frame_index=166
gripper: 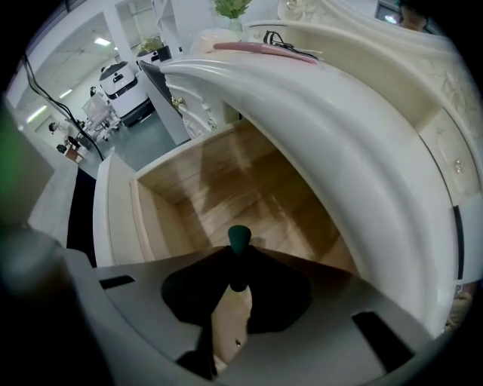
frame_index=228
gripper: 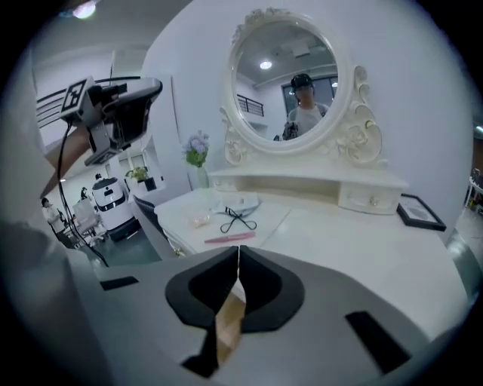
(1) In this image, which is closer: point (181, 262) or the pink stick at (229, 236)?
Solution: Point (181, 262).
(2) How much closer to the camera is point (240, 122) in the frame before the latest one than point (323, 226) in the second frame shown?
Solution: 12.0 cm.
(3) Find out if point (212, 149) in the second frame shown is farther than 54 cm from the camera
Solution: Yep.
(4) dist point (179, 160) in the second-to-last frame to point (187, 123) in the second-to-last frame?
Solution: 26.3 cm.
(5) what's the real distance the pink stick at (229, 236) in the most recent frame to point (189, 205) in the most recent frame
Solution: 29.0 cm.
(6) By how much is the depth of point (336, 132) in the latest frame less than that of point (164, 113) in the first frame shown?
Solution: 45.4 cm.
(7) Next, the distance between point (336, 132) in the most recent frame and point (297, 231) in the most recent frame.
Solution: 33.1 cm.
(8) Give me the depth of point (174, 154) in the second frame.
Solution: 98.0 cm.
